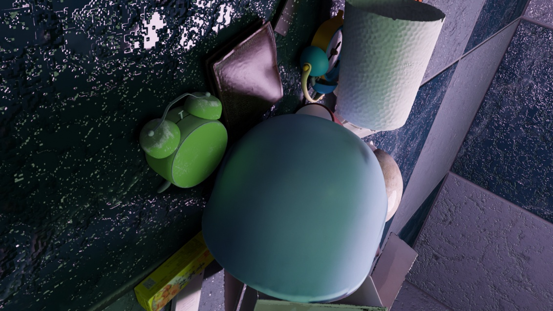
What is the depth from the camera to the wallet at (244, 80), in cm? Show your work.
Edge pixels: (262, 19), (231, 140)
Real size across the line of sight ≈ 14.5 cm
Apparent size = sqrt((262 - 231)^2 + (140 - 19)^2) = 125 px
Focal length ≈ 450 px
Depth = focal length * real size / apparent size = 450 * 14.5 / 125 = 52.2 cm
